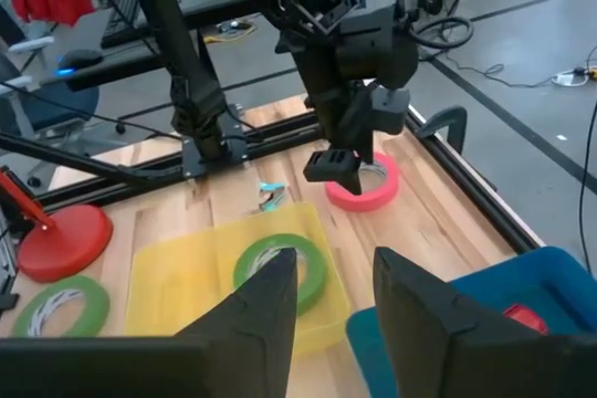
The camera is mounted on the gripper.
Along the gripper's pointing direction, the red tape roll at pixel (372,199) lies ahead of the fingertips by 16 inches.
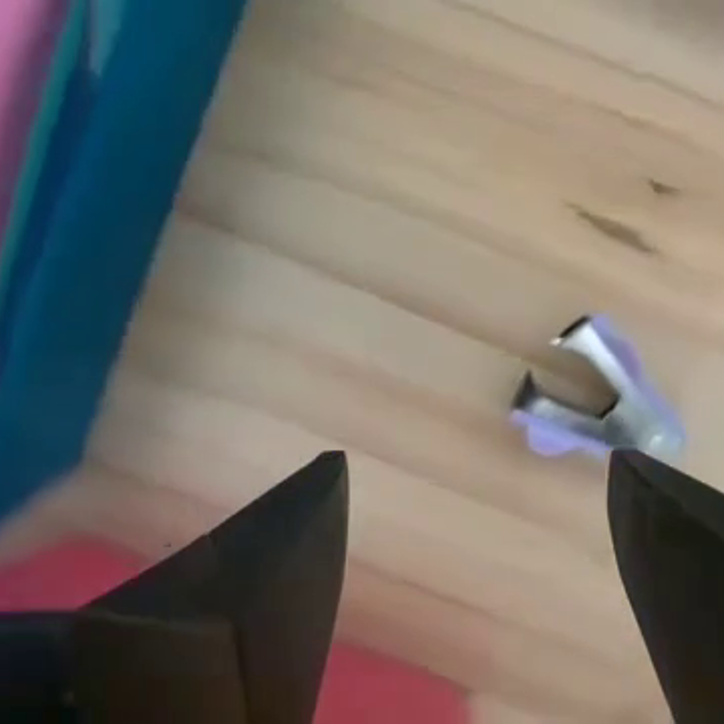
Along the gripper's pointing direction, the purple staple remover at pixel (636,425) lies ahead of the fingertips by 4 inches.
